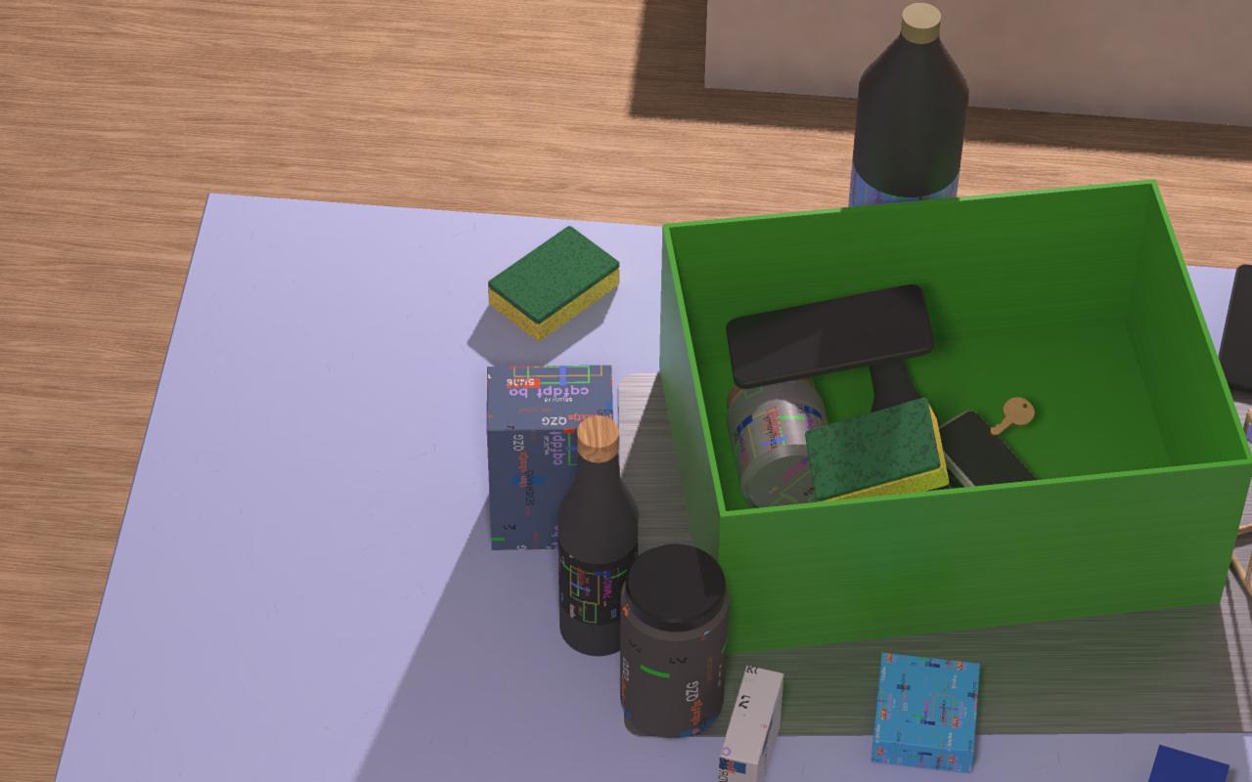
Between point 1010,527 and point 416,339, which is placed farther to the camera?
point 416,339

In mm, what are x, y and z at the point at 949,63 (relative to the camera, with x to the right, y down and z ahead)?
(254, -258, 2423)

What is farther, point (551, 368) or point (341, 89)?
point (341, 89)

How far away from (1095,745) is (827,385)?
0.402 metres

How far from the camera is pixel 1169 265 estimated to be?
8.015ft

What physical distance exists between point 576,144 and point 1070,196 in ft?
5.431

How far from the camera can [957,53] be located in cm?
404.1

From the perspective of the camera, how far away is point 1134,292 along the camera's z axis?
2557 millimetres

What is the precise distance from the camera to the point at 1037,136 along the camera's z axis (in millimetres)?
4078

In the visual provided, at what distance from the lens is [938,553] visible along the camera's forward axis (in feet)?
7.580

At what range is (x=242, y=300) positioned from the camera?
2614mm

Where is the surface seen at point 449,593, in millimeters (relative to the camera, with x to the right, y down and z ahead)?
(-138, 159, 2409)

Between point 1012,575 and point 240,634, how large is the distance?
0.595 metres

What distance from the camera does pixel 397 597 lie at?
2.406m

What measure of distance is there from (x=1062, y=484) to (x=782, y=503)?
237 millimetres

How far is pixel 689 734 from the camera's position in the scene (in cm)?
231.1

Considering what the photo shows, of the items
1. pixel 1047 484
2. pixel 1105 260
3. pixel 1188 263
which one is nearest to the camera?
pixel 1047 484
